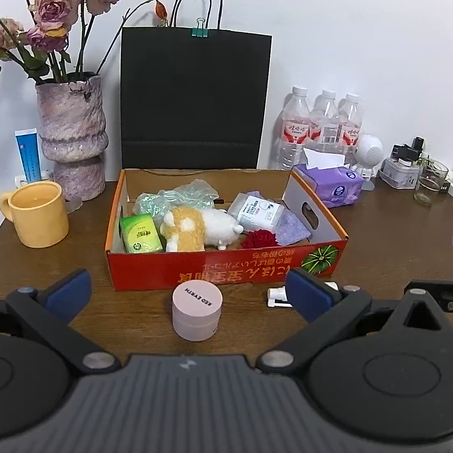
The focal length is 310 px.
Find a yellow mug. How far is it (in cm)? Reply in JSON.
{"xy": [39, 214], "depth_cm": 43.1}
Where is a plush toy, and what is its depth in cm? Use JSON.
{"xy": [200, 228], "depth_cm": 43.0}
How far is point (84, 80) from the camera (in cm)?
47.7
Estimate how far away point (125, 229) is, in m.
0.453
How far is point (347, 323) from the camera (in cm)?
7.2
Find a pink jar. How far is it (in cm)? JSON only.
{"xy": [197, 308], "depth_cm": 31.3}
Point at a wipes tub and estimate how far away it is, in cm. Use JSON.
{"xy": [254, 209], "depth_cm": 49.2}
